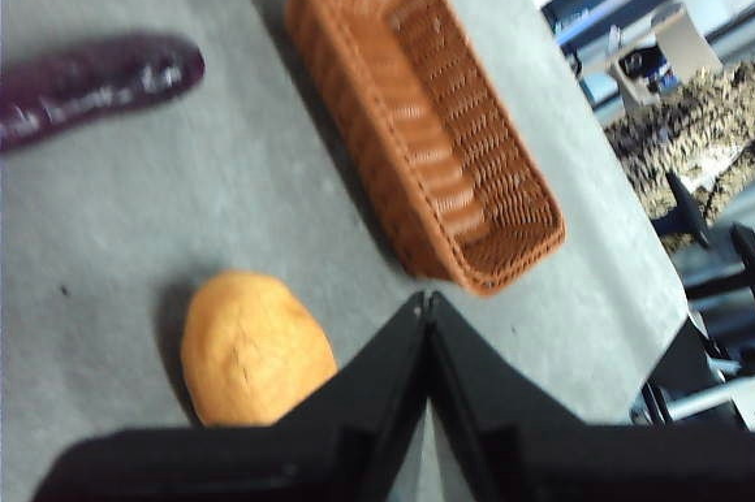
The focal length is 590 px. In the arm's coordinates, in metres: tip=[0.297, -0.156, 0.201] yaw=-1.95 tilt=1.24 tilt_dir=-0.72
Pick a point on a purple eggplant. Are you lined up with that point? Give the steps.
Purple eggplant: at (61, 90)
Spot straight below the gripper: (93, 494)
Gap right in the image ~ -0.083 m
Gap up in the image ~ 0.141 m
Image right, in the arm's axes = (cos(yaw), sin(yaw)) = (cos(-1.95), sin(-1.95)) = (-0.370, -0.929)
Image up, in the arm's axes = (-sin(yaw), cos(yaw)) = (0.929, -0.370)
Move = gap right * image right + gap up * image up = -0.083 * (-0.370, -0.929) + 0.141 * (0.929, -0.370) = (0.162, 0.025) m
Goal = tip + move = (0.297, -0.156) + (0.162, 0.025) = (0.459, -0.131) m
Distance to move = sqrt(0.162**2 + 0.025**2) = 0.164 m
Lined up (within 0.02 m)? 0.164 >= 0.02, so no
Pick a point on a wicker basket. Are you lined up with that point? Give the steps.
Wicker basket: at (466, 210)
Spot straight below the gripper: (93, 494)
Gap right in the image ~ 0.206 m
Gap up in the image ~ 0.258 m
Image right, in the arm's axes = (cos(yaw), sin(yaw)) = (cos(-1.95), sin(-1.95)) = (-0.370, -0.929)
Image up, in the arm's axes = (-sin(yaw), cos(yaw)) = (0.929, -0.370)
Move = gap right * image right + gap up * image up = 0.206 * (-0.370, -0.929) + 0.258 * (0.929, -0.370) = (0.163, -0.287) m
Goal = tip + move = (0.297, -0.156) + (0.163, -0.287) = (0.460, -0.443) m
Distance to move = sqrt(0.163**2 + (-0.287)**2) = 0.330 m
Lined up (within 0.02 m)? 0.330 >= 0.02, so no
